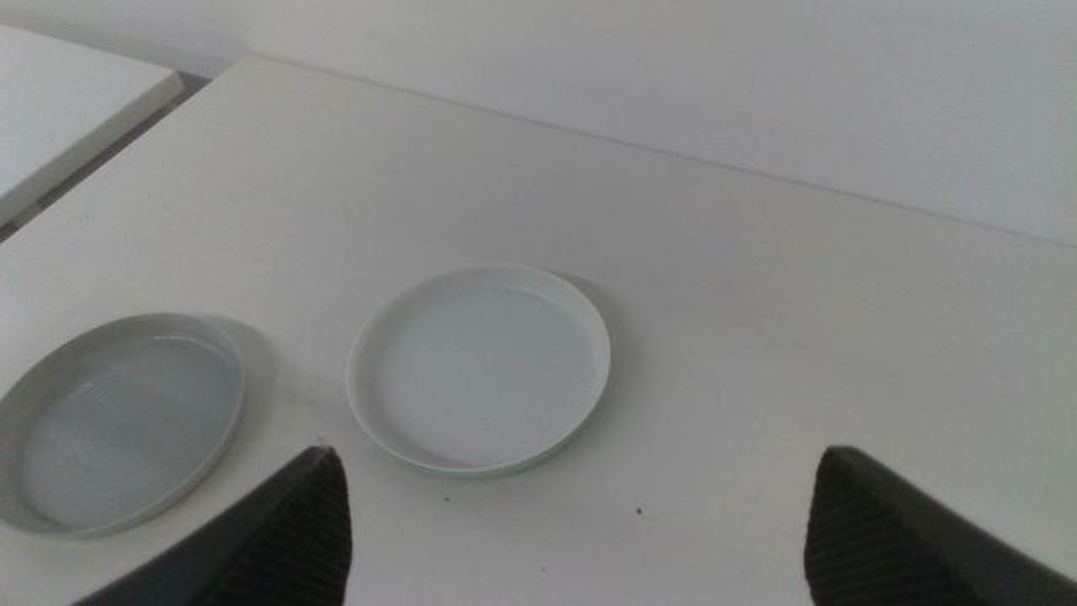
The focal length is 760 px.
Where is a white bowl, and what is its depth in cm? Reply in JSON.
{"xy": [480, 366], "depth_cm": 55.7}
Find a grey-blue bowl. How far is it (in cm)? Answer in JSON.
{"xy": [116, 419], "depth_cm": 55.0}
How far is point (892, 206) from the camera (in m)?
0.642
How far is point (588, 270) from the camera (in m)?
0.617
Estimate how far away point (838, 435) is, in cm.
50.8
